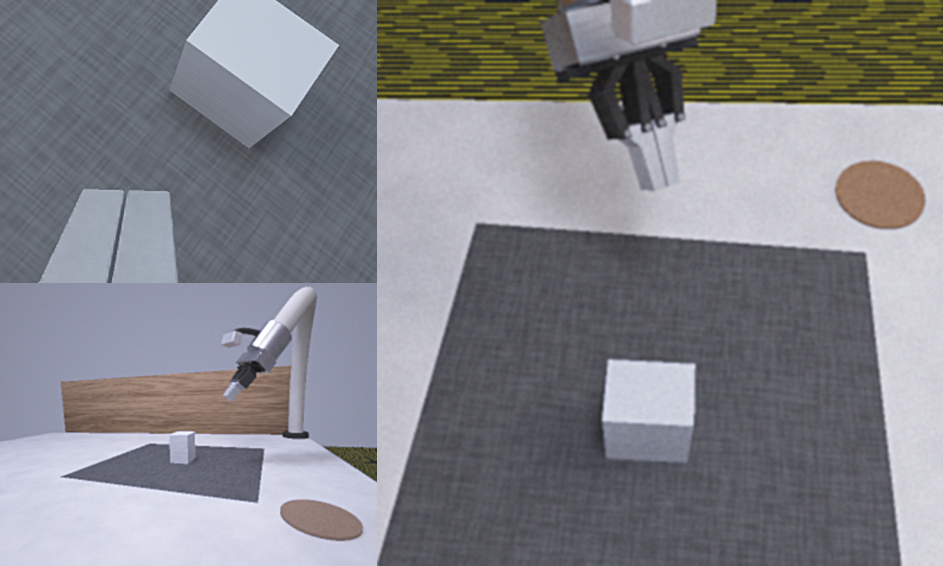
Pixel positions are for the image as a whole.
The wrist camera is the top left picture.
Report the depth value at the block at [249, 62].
That's 22.0 cm.
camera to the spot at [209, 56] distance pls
It's about 21.8 cm away.
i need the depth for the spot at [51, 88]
The spot at [51, 88] sits about 27.3 cm away.
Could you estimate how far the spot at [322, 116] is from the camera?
It's 29.7 cm away.
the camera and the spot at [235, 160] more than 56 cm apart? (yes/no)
No.
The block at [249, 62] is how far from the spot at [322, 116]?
roughly 9.7 cm
